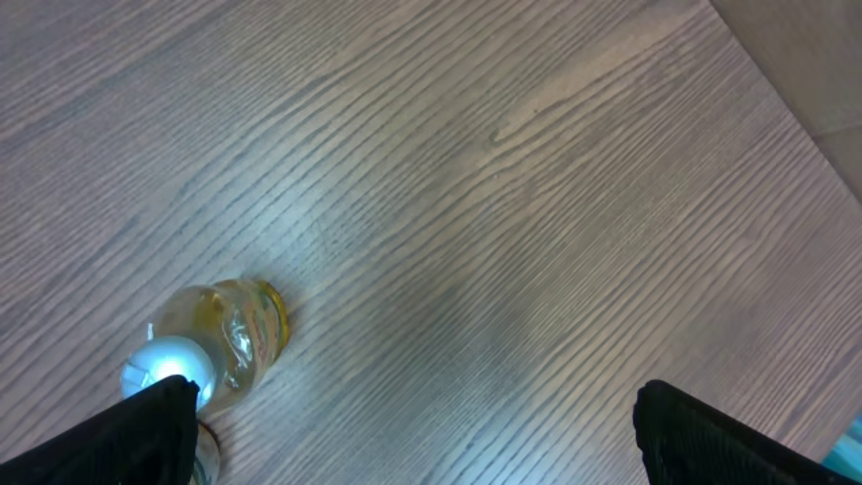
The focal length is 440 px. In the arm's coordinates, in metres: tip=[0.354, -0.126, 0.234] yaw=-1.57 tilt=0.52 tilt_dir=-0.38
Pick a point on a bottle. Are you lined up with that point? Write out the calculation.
Bottle: at (220, 332)
Spot straight below the gripper: (362, 303)
Error right in the image ≈ -0.069 m
Error up in the image ≈ -0.001 m
Image right, in the arm's axes = (cos(yaw), sin(yaw)) = (cos(-1.57), sin(-1.57)) = (0.001, -1.000)
Image up, in the arm's axes = (-sin(yaw), cos(yaw)) = (1.000, 0.001)
Move = error right * image right + error up * image up = -0.069 * (0.001, -1.000) + (-0.001) * (1.000, 0.001) = (-0.001, 0.069) m
Goal = tip + move = (0.354, -0.126) + (-0.001, 0.069) = (0.353, -0.057) m
Length of the move = sqrt((-0.001)^2 + 0.069^2) = 0.069 m
Lined up (within 0.02 m)? 0.069 >= 0.02, so no
